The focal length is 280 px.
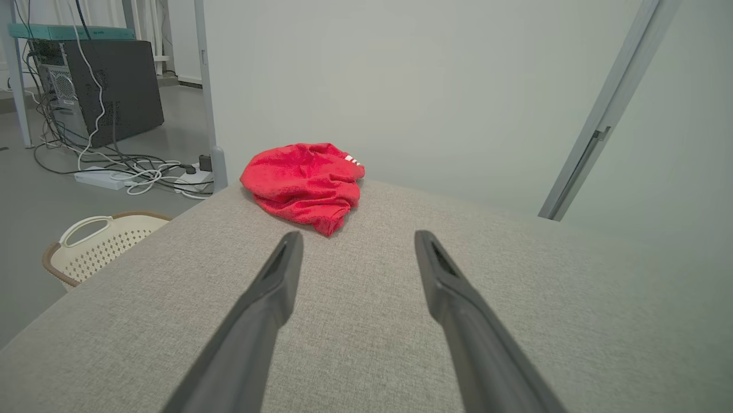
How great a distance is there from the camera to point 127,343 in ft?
0.656

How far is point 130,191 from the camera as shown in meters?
1.073

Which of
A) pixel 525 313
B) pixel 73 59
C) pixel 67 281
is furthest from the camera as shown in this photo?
pixel 73 59

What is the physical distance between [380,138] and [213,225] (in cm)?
53.1

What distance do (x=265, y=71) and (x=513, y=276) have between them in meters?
0.761

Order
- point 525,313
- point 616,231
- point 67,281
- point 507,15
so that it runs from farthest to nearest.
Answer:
1. point 616,231
2. point 507,15
3. point 67,281
4. point 525,313

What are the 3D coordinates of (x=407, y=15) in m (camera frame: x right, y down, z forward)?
(0.091, -0.455, 0.614)

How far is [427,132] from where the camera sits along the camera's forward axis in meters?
0.724

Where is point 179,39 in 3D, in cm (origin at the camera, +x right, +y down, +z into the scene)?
(-199.1, -192.6, 289.0)

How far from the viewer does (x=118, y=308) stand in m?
0.224

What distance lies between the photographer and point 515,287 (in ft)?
0.946

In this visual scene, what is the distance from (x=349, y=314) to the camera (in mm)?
238

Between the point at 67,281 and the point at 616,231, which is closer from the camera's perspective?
the point at 67,281

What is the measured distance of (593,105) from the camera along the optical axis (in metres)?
0.617

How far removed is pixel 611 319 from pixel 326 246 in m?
0.294

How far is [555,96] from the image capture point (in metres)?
0.624

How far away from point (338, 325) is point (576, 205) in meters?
0.783

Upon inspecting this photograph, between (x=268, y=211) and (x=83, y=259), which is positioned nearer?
(x=268, y=211)

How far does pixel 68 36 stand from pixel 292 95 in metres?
1.139

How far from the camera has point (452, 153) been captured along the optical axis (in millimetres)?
735

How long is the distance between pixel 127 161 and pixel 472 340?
5.477ft

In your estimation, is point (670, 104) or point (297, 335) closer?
point (297, 335)

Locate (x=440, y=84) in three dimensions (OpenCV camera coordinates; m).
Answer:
(0.175, -0.323, 0.666)
